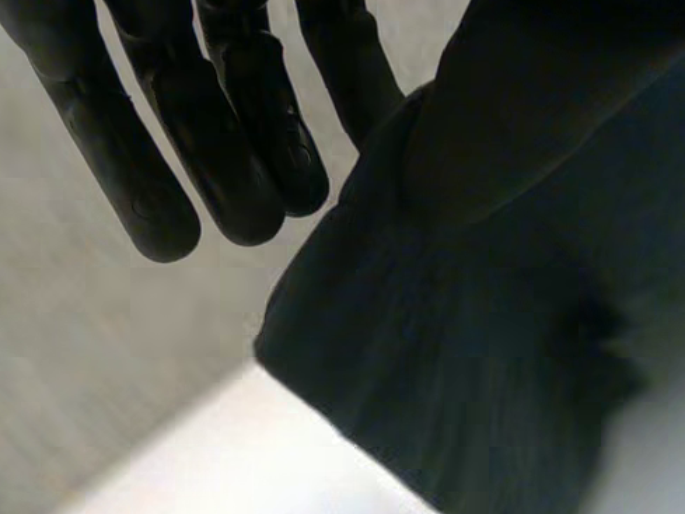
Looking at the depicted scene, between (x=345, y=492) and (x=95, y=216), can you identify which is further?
(x=95, y=216)

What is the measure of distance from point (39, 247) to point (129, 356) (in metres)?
0.169

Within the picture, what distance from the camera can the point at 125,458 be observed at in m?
0.680

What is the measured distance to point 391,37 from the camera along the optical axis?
0.761 m

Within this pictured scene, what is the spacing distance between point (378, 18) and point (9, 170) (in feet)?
1.665

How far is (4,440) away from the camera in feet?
2.051

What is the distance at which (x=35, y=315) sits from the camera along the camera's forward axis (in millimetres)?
624

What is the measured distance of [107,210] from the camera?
25.23 inches

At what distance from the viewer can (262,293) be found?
73.1 cm

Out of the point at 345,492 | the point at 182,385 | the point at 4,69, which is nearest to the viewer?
the point at 345,492

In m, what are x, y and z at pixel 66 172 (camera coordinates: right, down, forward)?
(-0.321, -0.098, 0.619)

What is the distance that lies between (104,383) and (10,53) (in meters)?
0.397

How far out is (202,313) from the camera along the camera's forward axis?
0.701 meters

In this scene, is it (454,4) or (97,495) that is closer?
(97,495)

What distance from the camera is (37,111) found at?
0.599 metres

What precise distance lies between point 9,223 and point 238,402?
0.335m

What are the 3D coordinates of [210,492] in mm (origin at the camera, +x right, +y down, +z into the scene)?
(-127, 227, 524)

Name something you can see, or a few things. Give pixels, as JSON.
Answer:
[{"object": "shorts", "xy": [493, 370]}]
